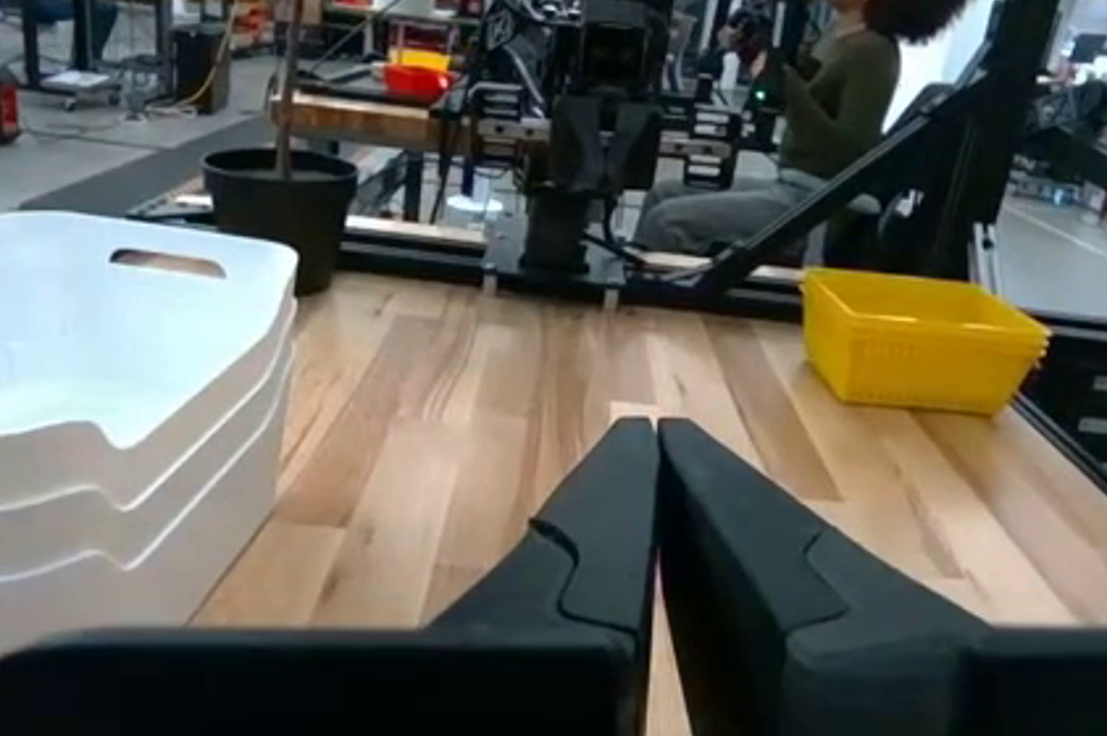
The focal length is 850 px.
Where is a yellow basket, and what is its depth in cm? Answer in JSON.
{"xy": [918, 343], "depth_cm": 61.9}
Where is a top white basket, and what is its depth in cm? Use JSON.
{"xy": [1, 358], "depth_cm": 44.7}
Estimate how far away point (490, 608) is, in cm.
6.0
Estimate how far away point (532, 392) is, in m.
0.595
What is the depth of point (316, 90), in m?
1.915
